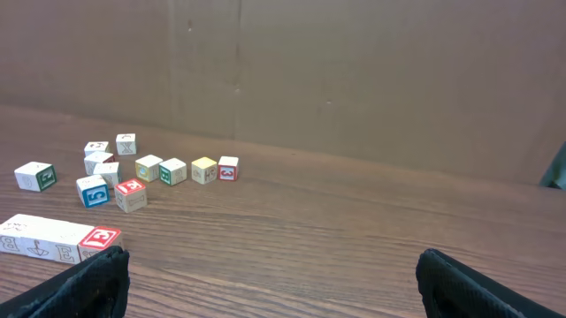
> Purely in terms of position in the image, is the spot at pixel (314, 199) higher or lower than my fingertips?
higher
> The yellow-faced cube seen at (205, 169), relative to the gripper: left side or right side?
left
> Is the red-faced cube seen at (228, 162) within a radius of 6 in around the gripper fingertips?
no
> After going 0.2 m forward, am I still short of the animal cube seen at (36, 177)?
yes
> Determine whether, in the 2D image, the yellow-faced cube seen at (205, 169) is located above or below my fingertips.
above
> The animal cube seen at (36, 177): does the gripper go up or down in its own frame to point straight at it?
down
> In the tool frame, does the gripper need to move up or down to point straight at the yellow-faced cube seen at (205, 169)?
down
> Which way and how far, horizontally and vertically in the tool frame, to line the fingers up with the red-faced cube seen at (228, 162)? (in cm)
left by 8.9 cm and down by 13.4 cm
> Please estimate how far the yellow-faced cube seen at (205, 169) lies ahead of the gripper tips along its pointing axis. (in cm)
33.4 cm
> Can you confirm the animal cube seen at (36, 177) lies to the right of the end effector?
no
